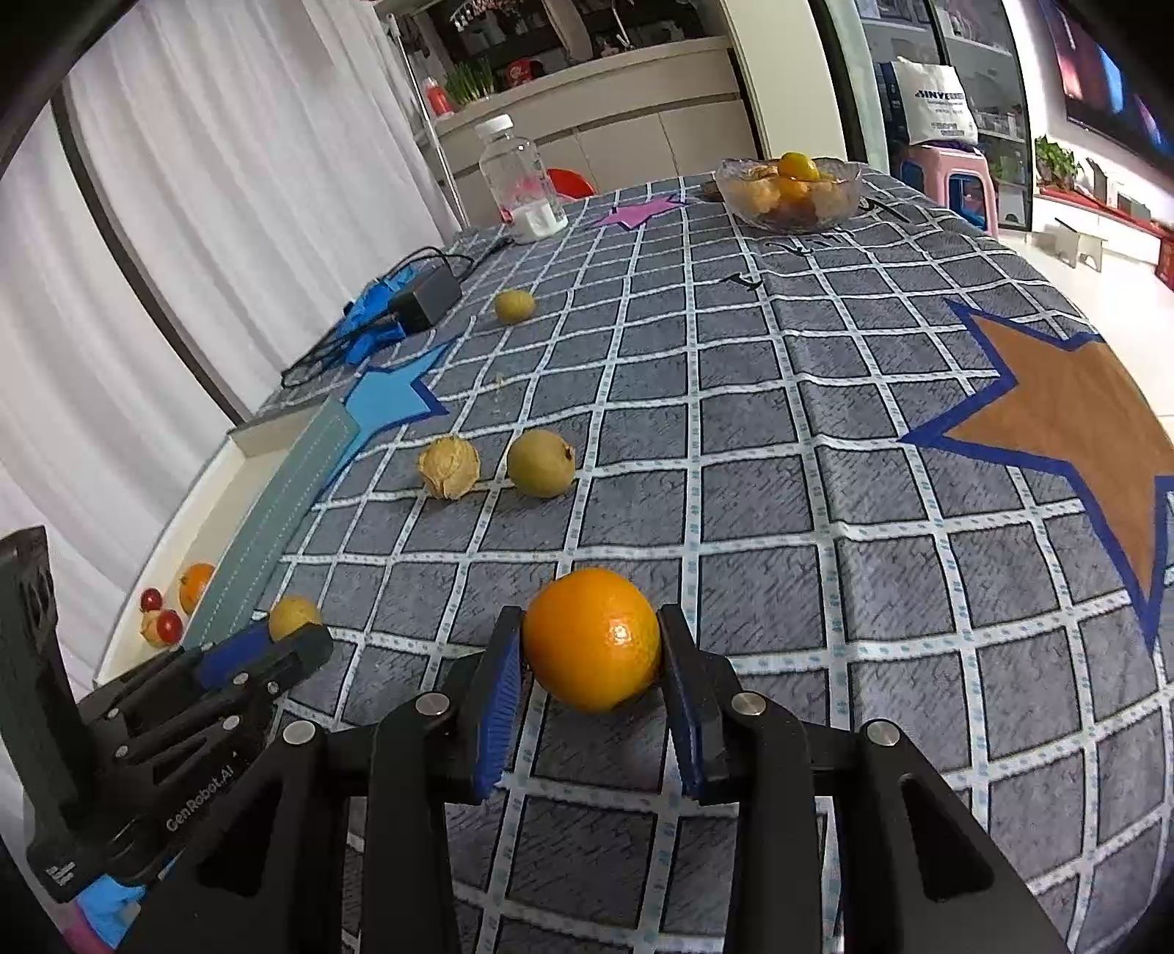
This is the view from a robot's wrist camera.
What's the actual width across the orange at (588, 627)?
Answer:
1.3 inches
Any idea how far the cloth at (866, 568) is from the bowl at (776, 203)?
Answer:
11.6 inches
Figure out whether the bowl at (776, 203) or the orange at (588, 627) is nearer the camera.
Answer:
the orange
